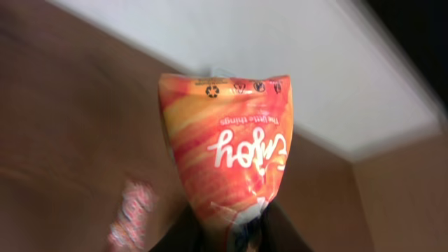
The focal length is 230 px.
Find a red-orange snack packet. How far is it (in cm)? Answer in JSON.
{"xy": [227, 115], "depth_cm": 7.5}
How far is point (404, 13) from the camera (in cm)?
47.7
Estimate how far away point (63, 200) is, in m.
0.34
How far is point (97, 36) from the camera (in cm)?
47.8
